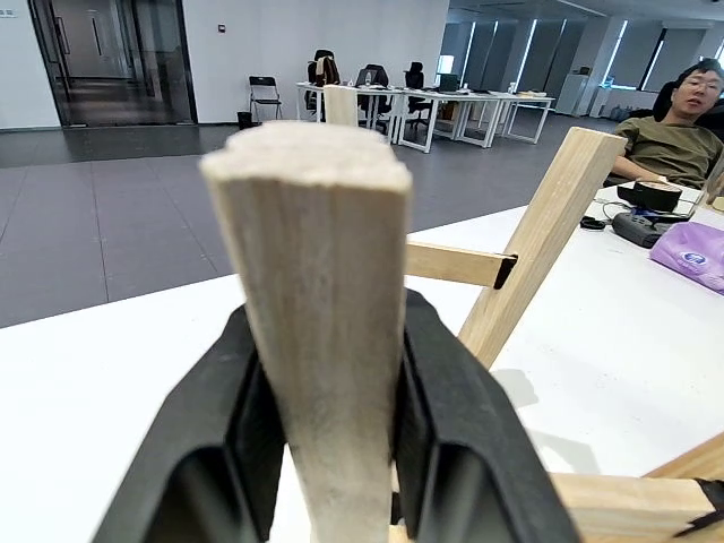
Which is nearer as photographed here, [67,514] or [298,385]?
[298,385]

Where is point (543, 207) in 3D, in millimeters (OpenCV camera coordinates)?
(104, -43, 193)

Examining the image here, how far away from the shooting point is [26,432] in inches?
10.47

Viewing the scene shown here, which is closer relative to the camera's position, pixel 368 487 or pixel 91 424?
pixel 368 487

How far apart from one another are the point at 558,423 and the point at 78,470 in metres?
0.385

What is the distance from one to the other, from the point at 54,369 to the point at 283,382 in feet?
1.255

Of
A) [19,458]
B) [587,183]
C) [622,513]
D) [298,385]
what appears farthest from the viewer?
[19,458]

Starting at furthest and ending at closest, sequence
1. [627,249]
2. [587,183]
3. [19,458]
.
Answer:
[627,249], [19,458], [587,183]

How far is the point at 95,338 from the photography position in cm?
36.2

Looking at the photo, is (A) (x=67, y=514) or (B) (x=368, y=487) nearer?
(B) (x=368, y=487)

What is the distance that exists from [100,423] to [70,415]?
28 millimetres

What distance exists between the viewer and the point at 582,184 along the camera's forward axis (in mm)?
176

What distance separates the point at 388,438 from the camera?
70 mm

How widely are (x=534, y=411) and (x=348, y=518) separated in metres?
0.284

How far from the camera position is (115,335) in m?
0.367

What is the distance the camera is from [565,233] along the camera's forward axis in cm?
19.1

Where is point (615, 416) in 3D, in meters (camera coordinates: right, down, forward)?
(0.239, 0.123, 0.318)

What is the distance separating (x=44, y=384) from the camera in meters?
0.308

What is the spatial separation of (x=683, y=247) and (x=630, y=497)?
26.80 inches

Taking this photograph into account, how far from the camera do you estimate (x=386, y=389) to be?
0.062 metres

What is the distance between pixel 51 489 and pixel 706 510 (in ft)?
1.187

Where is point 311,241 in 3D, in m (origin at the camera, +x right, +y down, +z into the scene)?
(-0.007, -0.006, 0.050)

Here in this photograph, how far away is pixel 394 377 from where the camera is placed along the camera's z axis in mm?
61
